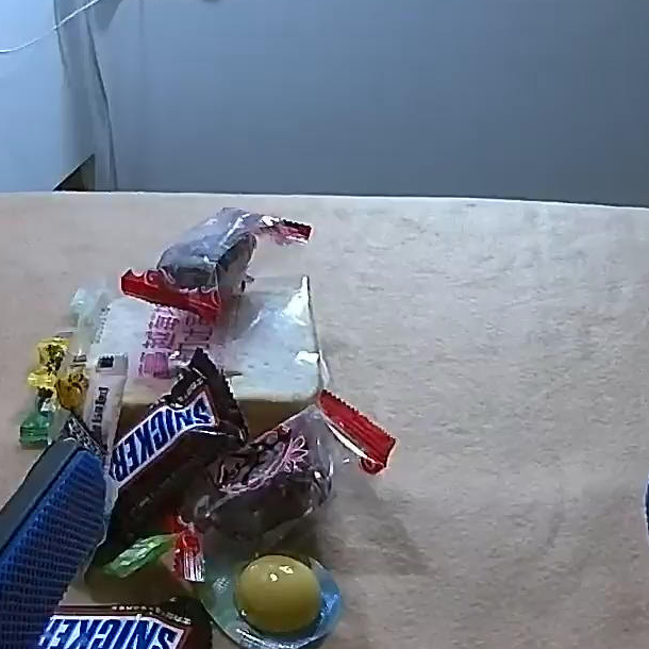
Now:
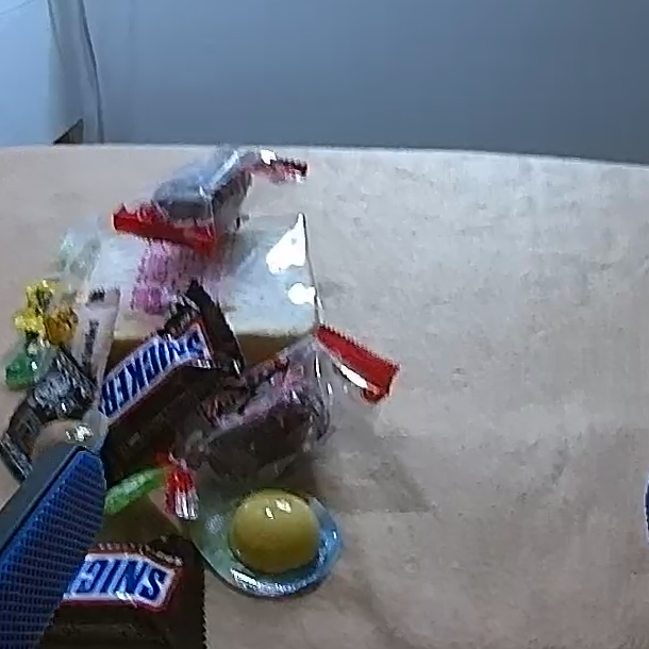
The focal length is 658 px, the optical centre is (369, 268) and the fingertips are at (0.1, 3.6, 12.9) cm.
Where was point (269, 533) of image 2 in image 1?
[273, 595]
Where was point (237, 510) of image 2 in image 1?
[243, 572]
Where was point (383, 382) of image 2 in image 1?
[381, 454]
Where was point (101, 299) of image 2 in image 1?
[110, 366]
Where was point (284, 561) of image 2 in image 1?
[287, 621]
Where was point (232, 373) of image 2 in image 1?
[237, 441]
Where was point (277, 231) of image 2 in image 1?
[282, 292]
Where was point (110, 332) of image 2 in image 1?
[119, 398]
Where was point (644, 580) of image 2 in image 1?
[635, 638]
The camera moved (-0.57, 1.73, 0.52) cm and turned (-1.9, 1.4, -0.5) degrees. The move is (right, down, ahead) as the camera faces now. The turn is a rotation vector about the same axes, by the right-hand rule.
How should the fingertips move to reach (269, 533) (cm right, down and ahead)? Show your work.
Match in image 1: (273, 595)
Lens distortion: too large to triangulate
Depth by eye ≈ 18.4 cm
Right of the camera ≈ -3.0 cm
Down from the camera ≈ 7.9 cm
From the fingertips = (right, down, depth) − fingertips = (-3.0, 7.9, 18.4) − (0.1, 3.6, 12.9) = (-3.1, 4.3, 5.5) cm
Between the fingers? no
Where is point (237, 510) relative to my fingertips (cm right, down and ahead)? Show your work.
Match in image 1: (243, 572)
Lens distortion: too large to triangulate
Depth by eye ≈ 19.2 cm
Right of the camera ≈ -4.1 cm
Down from the camera ≈ 7.5 cm
From the fingertips = (right, down, depth) − fingertips = (-4.1, 7.5, 19.2) − (0.1, 3.6, 12.9) = (-4.2, 3.9, 6.3) cm
Between the fingers? no
